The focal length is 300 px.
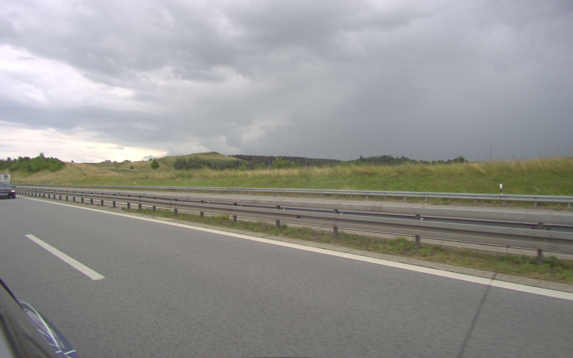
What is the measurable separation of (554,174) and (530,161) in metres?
1.60

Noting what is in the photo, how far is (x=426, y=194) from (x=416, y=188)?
2.25 m

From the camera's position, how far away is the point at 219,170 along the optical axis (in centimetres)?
3949

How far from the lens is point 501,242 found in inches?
201

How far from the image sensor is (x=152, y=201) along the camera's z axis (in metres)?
13.5

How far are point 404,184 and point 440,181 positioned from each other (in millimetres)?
2342

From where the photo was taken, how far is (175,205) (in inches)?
484

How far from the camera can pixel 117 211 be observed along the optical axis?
49.2ft

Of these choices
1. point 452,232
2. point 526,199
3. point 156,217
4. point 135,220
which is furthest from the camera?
point 526,199

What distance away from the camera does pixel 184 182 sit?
139 feet

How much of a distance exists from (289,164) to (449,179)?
24057 mm

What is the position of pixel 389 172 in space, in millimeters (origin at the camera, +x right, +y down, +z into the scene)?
(8665, -456, 24145)

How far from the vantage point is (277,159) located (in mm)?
42977

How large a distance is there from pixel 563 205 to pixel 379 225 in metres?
14.8

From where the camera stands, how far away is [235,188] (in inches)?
1230

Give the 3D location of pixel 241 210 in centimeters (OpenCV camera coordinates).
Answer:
(-131, 102, 958)

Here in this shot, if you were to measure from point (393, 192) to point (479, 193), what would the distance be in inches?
195

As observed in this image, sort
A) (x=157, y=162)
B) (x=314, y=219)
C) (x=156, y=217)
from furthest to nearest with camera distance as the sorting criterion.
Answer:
(x=157, y=162) → (x=156, y=217) → (x=314, y=219)

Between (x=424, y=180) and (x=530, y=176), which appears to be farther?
(x=424, y=180)

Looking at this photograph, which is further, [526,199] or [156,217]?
[526,199]

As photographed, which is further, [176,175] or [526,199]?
[176,175]

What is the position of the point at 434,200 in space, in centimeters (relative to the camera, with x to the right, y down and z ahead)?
(974, 143, 1903)

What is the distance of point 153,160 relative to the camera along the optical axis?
65.1 meters
